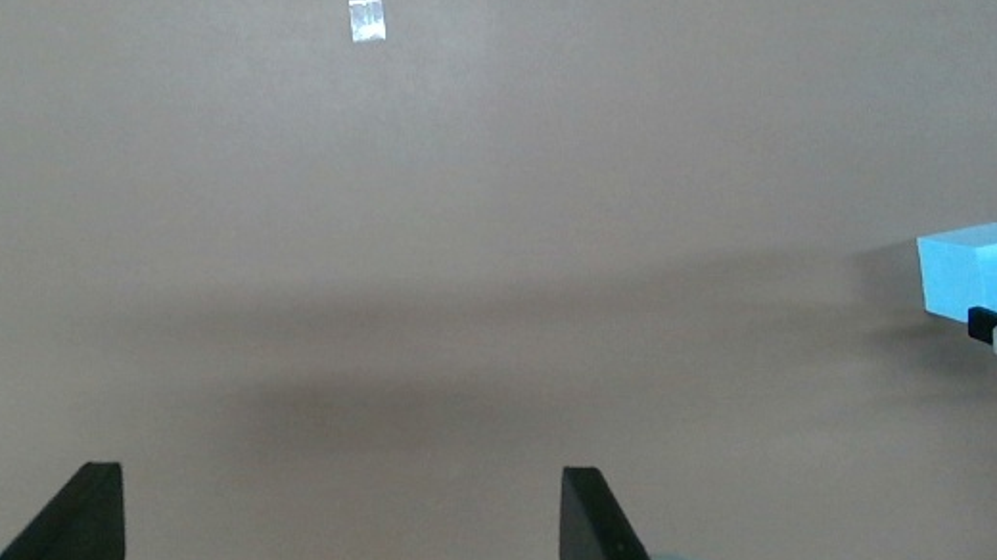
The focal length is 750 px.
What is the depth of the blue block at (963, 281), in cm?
54.7
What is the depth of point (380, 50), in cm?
53.8
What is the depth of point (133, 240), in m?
0.550
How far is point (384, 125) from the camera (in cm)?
54.4
